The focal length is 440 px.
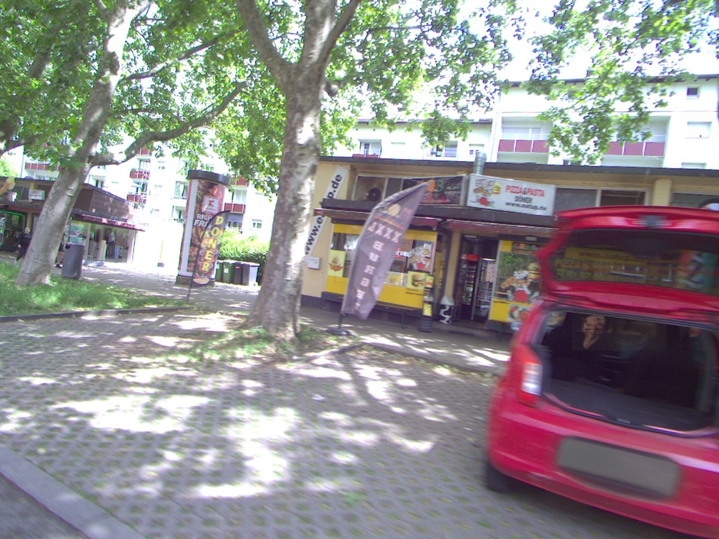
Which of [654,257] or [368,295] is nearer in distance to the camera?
[654,257]

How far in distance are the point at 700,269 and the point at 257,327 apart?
5.85 meters

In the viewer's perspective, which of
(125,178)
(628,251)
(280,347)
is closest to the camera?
(628,251)

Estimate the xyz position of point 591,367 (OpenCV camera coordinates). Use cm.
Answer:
(201, 82, 386)

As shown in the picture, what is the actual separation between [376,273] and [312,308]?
5171 millimetres

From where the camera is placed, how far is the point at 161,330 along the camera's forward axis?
24.5 feet

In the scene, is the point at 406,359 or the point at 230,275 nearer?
the point at 406,359

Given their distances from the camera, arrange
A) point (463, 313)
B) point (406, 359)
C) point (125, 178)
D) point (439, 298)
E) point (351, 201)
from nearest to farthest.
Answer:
point (406, 359), point (439, 298), point (351, 201), point (463, 313), point (125, 178)

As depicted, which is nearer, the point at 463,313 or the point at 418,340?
the point at 418,340

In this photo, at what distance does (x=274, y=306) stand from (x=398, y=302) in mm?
4926

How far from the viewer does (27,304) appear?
768cm

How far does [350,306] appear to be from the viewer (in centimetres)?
845

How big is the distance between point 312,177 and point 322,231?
6143 millimetres

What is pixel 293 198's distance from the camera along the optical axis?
6956 mm

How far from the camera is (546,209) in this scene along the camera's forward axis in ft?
34.1

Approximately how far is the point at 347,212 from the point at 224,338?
5907 mm

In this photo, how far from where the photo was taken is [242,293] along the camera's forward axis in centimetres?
1587

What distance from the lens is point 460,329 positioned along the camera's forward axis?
11239 millimetres

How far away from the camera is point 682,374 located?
134 inches

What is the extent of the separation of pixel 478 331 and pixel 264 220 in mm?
38367

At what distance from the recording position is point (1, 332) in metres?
6.39

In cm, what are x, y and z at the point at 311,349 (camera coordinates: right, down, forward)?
(-79, 125, 714)

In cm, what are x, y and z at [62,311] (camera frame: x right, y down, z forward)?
(-545, 75, 802)
